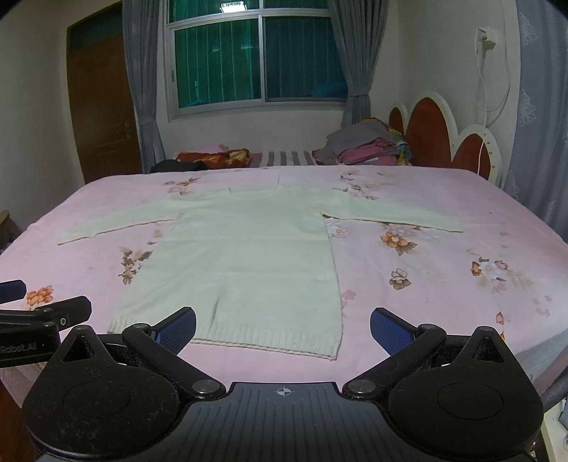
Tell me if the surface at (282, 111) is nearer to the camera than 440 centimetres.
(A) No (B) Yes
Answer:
B
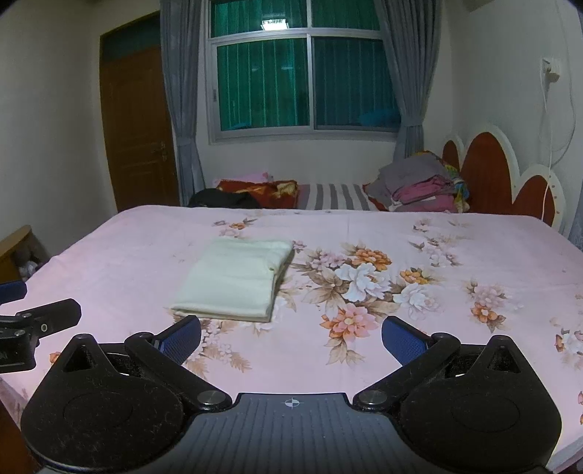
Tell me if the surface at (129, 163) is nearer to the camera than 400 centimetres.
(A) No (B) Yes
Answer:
B
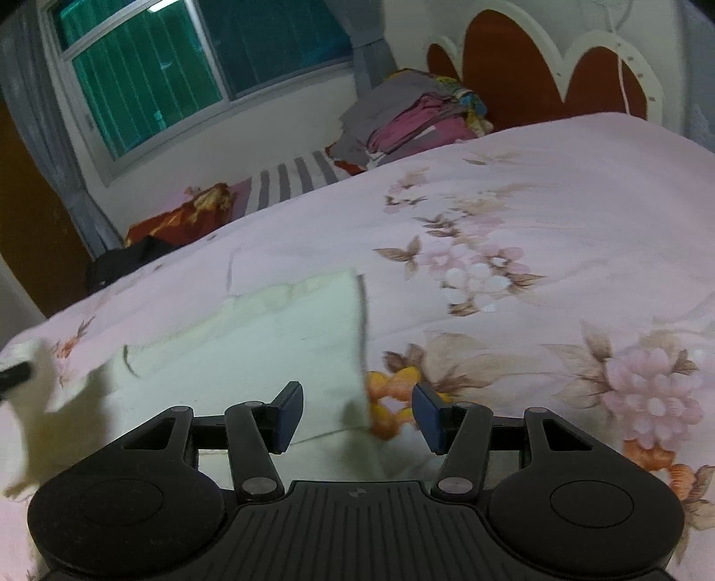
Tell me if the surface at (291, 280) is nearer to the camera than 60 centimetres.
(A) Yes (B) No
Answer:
A
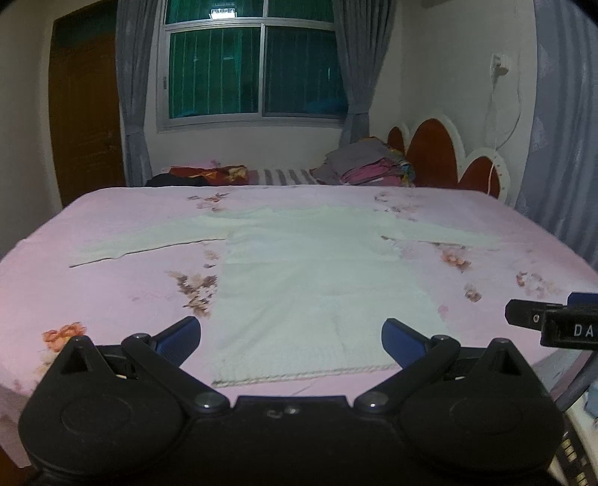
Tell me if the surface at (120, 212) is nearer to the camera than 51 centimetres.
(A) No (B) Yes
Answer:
A
